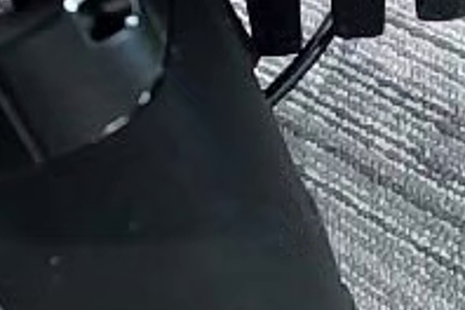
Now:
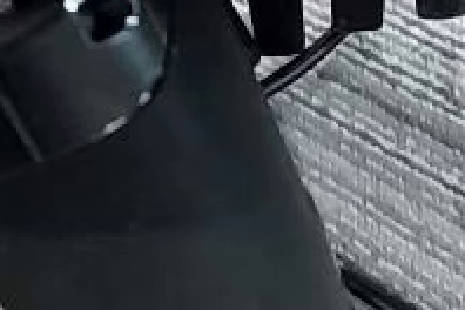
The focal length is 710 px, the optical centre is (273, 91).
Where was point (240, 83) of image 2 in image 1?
on the gripper
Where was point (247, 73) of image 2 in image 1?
on the gripper
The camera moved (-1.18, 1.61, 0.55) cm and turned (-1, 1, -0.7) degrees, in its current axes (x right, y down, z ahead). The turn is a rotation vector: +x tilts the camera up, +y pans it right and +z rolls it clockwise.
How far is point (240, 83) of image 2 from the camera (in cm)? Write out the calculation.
In image 1: it moves with the camera, so can't triangulate
Depth by eye ≈ 7.9 cm
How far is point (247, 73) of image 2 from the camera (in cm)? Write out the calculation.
In image 1: it moves with the camera, so can't triangulate
Depth by eye ≈ 8.1 cm
